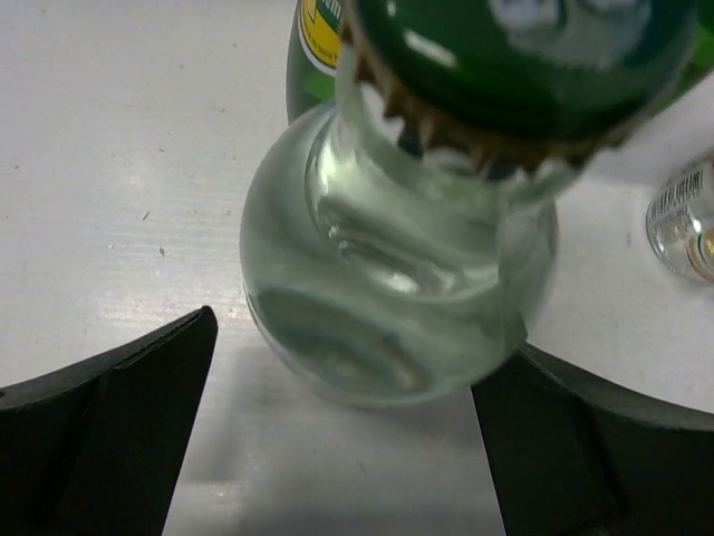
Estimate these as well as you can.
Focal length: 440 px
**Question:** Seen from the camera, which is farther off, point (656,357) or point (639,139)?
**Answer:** point (639,139)

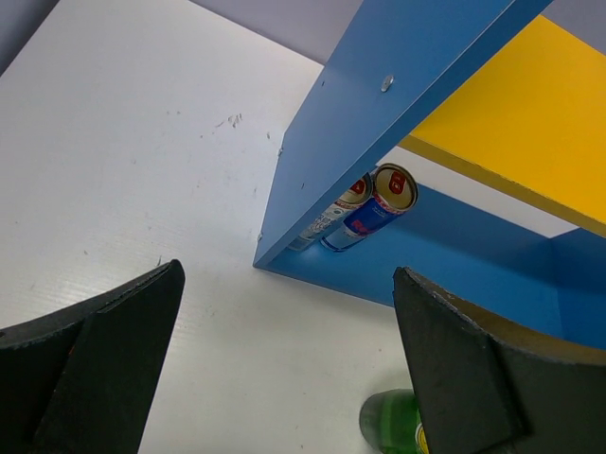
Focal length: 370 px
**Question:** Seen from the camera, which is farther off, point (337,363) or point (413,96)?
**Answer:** point (337,363)

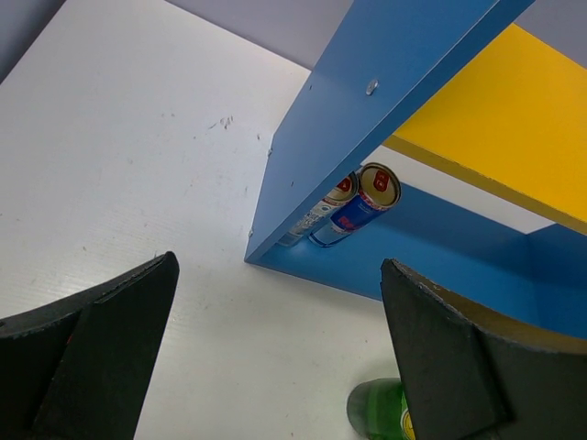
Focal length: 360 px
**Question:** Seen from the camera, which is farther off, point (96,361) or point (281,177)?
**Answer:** point (281,177)

